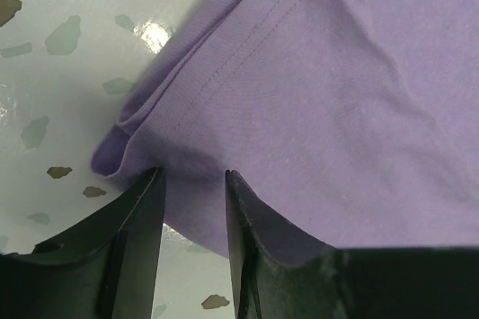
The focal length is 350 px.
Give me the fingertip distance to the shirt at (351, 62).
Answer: Roughly 8.9 cm.
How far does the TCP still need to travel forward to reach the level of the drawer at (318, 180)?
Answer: I can't tell, because I don't see any drawer.
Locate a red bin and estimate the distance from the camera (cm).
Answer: No red bin in view, so I can't say.
